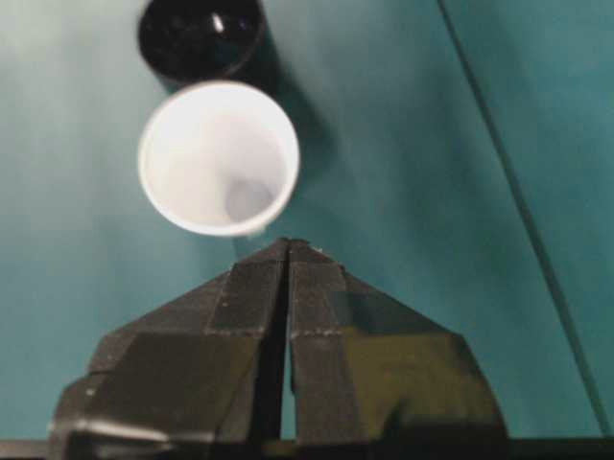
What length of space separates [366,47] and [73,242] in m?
0.222

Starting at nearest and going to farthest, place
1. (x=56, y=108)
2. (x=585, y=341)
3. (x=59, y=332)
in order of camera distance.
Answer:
(x=585, y=341)
(x=59, y=332)
(x=56, y=108)

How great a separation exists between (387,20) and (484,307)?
19.5 cm

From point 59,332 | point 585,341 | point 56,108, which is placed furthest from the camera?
point 56,108

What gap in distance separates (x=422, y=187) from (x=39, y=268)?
0.786 feet

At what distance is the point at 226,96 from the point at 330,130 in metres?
0.083

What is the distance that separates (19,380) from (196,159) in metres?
0.170

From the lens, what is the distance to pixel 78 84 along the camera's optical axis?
15.74 inches

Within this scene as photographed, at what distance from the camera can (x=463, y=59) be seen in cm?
37.6

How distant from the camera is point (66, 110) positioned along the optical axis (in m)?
0.396

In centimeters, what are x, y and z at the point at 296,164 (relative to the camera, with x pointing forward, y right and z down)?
(29.2, -1.1, -4.6)

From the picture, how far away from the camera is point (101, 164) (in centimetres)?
38.3

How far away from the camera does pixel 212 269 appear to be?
1.175ft

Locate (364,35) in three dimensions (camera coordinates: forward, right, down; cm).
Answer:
(38.7, 2.9, -14.4)

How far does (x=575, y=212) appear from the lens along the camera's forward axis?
345 millimetres

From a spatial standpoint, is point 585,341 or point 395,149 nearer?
point 585,341

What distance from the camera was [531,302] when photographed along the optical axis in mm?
334

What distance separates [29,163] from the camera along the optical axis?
0.388m

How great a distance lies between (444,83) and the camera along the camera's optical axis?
0.372 meters

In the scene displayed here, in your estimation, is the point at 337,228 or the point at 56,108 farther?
the point at 56,108

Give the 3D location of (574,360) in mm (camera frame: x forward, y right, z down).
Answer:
(325, 139, 56)

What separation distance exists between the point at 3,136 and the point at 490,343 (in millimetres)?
337

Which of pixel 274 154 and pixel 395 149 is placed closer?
pixel 274 154
